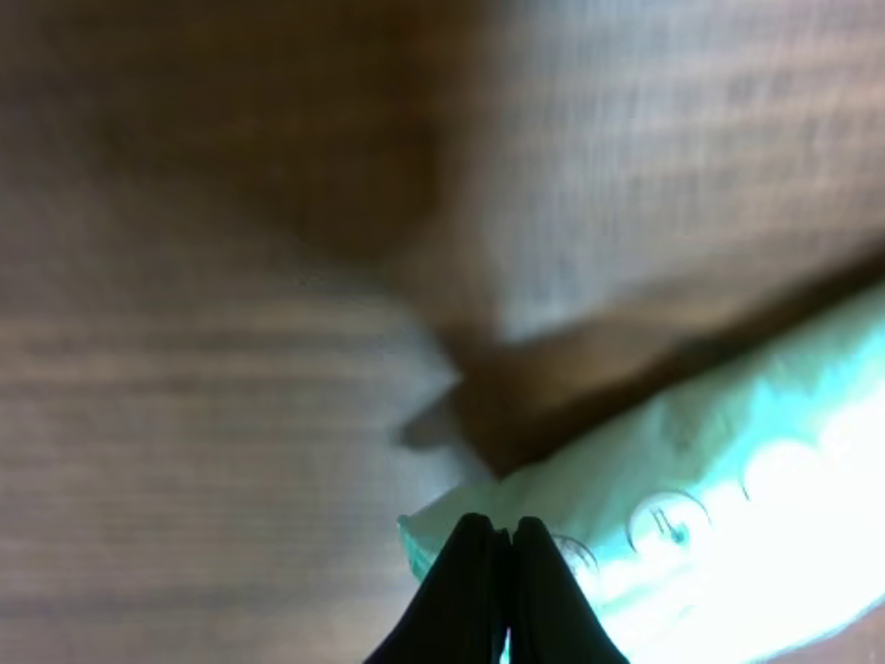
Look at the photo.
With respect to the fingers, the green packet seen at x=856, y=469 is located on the right.
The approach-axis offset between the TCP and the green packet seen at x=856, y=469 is 1.6 centimeters.
